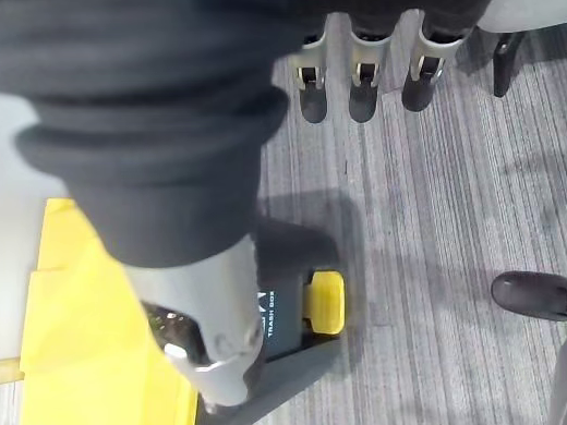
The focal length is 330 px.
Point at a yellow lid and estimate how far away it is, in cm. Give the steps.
Position in the image: (324, 303)
Edge pixels: (324, 271), (324, 334)
Size in pixels = 334 - 271 = 63 px
Actual size ≈ 11.7 cm
Depth = focal length · actual size / size in pixels = 330 · 11.7 / 63 = 61.3 cm
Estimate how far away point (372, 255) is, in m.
0.672
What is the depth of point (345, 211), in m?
0.729
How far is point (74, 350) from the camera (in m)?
0.395
